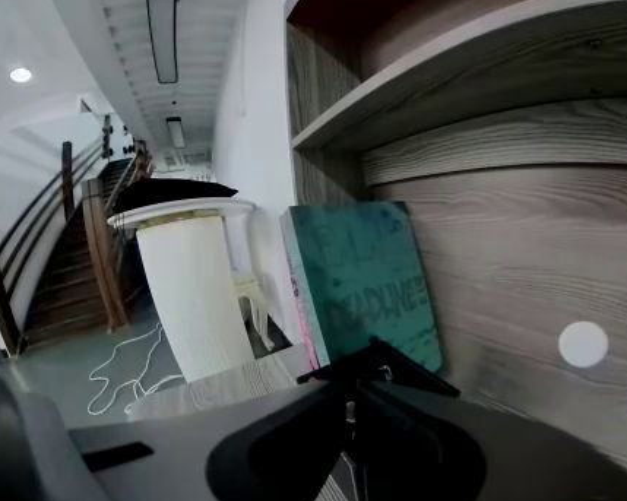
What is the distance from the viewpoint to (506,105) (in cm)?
13.5

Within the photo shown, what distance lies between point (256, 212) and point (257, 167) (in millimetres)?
260

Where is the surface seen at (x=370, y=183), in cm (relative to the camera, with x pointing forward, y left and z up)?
(34.2, -8.8, 10.9)

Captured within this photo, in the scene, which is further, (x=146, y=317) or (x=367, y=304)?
(x=146, y=317)

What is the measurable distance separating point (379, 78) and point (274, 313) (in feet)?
4.302

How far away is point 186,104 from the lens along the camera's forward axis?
2.892m

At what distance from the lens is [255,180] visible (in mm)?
1159

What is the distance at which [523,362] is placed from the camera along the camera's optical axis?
0.157m

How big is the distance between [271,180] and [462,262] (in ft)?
2.661

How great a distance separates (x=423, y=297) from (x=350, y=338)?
0.124 meters

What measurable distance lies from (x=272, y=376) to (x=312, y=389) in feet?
0.915

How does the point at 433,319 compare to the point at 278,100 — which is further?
the point at 278,100

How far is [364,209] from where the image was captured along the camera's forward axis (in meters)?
0.266

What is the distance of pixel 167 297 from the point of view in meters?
0.659

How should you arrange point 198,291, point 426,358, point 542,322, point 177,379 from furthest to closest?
point 177,379
point 198,291
point 426,358
point 542,322

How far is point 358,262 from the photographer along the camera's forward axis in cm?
24.4

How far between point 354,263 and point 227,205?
595 mm

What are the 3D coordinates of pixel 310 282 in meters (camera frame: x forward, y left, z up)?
(0.218, 0.003, -0.032)

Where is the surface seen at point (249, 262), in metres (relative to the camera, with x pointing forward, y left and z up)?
(1.756, 0.510, -0.087)

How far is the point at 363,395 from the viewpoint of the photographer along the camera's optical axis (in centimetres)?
8.7

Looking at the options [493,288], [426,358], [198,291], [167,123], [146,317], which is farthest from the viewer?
[167,123]

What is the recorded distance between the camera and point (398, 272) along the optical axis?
26.2 centimetres

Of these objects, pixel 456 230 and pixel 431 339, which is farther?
pixel 431 339
